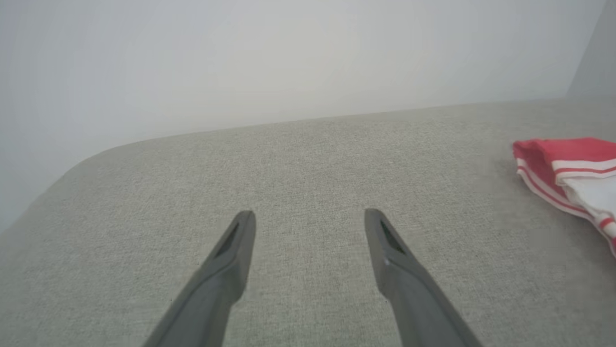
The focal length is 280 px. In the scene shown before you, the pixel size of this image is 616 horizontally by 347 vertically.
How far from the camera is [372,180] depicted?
26.3cm

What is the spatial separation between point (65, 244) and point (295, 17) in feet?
1.49

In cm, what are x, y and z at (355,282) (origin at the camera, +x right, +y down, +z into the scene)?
(3.2, 7.3, 18.4)

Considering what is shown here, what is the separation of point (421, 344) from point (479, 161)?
0.26m

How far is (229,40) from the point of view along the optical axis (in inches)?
19.22

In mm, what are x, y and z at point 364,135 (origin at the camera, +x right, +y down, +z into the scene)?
(72, -48, 346)

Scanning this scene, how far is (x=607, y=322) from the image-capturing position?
0.15 metres

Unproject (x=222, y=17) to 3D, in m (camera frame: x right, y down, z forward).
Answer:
(-0.146, -0.266, 0.468)

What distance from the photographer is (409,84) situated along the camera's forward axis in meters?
0.56

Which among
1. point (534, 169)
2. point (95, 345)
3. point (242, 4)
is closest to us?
point (95, 345)

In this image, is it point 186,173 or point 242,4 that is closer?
point 186,173

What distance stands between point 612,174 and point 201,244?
12.94 inches

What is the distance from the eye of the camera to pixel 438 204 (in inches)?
8.98

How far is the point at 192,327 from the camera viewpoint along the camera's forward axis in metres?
0.06

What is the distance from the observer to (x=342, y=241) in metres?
0.21

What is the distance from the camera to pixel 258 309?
0.587 ft

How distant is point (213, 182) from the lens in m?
0.30

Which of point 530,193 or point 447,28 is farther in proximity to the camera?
point 447,28

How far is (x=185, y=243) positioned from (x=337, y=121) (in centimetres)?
25.6

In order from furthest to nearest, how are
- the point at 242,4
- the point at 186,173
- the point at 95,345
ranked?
the point at 242,4 > the point at 186,173 > the point at 95,345

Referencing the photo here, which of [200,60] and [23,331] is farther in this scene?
[200,60]

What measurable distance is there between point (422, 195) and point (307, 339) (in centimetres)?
15.0

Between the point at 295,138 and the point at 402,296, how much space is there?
303 mm
